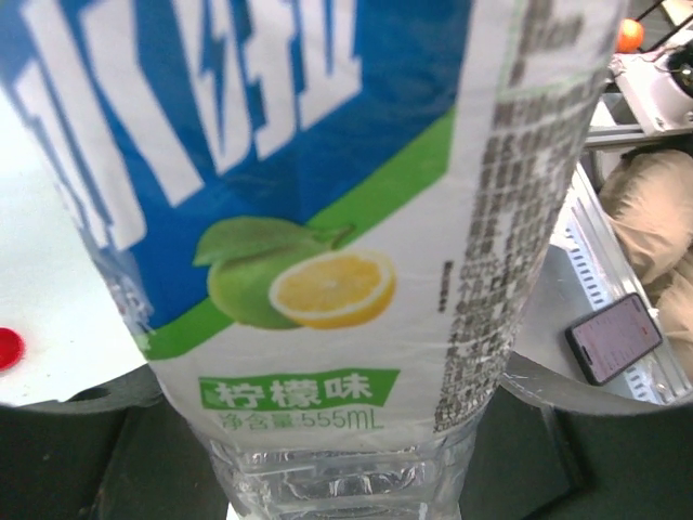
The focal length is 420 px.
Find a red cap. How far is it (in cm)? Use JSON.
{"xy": [11, 340], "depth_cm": 32.4}
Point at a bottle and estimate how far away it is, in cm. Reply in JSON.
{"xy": [314, 189], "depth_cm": 5.1}
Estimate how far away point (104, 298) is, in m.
0.364
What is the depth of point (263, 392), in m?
0.069
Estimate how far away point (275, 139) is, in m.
0.048
